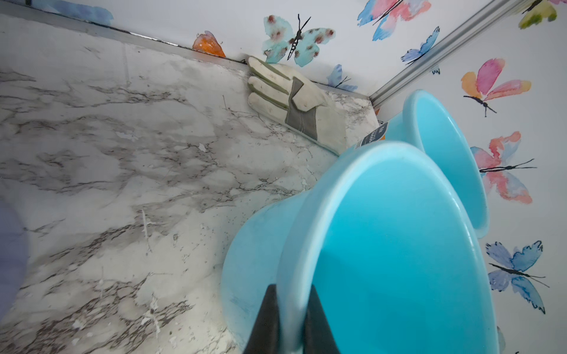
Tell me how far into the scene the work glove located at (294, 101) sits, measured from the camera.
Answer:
409 mm
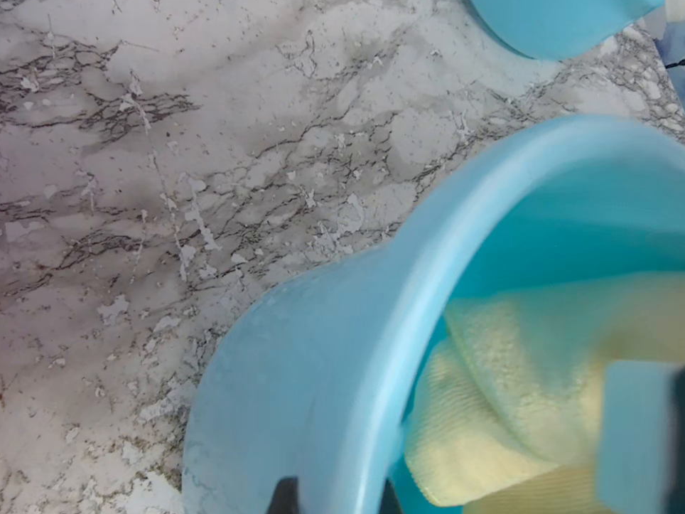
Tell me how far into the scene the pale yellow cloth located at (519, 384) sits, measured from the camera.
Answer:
178 mm
